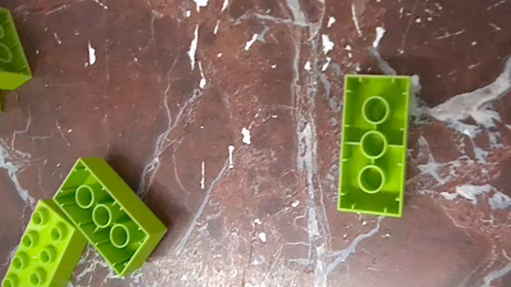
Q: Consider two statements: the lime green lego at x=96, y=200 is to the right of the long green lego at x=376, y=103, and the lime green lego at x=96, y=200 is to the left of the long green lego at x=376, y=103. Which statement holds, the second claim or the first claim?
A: The second claim
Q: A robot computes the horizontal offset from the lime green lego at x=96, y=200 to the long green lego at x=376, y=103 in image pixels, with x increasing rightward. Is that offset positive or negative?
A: Positive
